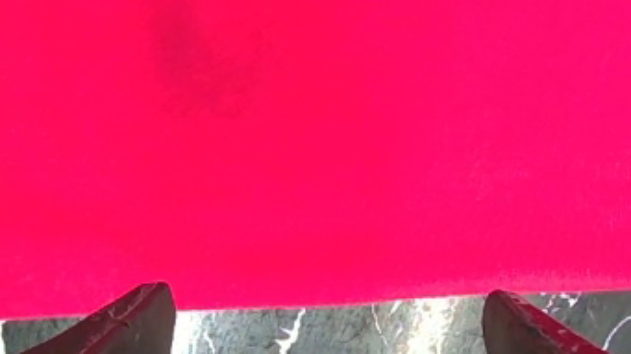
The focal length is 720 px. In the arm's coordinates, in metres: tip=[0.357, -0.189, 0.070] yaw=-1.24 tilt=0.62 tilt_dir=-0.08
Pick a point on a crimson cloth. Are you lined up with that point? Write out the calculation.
Crimson cloth: pixel (254, 34)
Spot straight below the gripper: (276, 228)
Gap right in the image ≈ -0.006 m
Gap up in the image ≈ 0.052 m
Image right, in the arm's axes = (cos(yaw), sin(yaw)) = (cos(-1.24), sin(-1.24)) = (0.325, -0.946)
Image up, in the arm's axes = (-sin(yaw), cos(yaw)) = (0.946, 0.325)
Move = gap right · image right + gap up · image up = -0.006 · (0.325, -0.946) + 0.052 · (0.946, 0.325) = (0.047, 0.023) m
Target = tip + move = (0.357, -0.189) + (0.047, 0.023) = (0.404, -0.166) m
Distance to move = √(0.047² + 0.023²) = 0.052 m
Lined up (within 0.02 m)? 0.052 ≥ 0.02, so no
